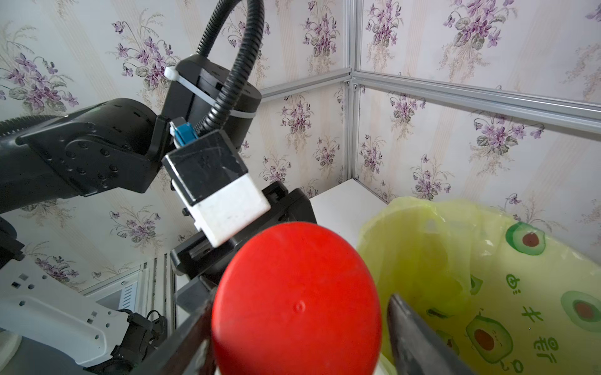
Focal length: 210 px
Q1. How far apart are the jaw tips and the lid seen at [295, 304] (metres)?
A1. 0.023 metres

